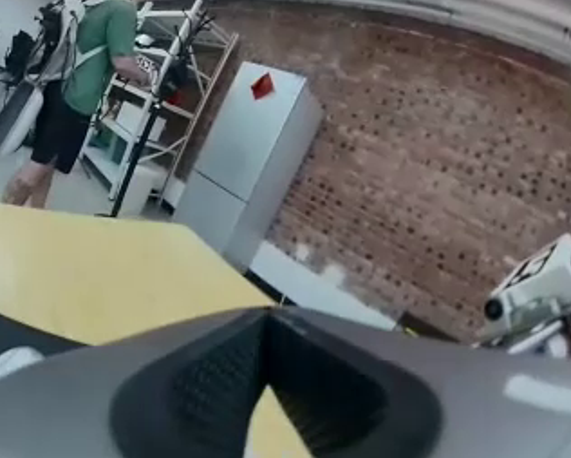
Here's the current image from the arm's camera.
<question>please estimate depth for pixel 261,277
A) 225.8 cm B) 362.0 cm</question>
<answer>A</answer>
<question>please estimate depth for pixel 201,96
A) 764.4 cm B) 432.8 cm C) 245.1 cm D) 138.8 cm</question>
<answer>C</answer>
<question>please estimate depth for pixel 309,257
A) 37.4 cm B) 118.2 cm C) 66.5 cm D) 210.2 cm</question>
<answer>D</answer>
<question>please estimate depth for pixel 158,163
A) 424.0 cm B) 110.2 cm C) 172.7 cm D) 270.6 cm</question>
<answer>D</answer>
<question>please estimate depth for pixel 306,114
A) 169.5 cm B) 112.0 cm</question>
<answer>A</answer>
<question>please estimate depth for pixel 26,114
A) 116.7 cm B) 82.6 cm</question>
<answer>B</answer>
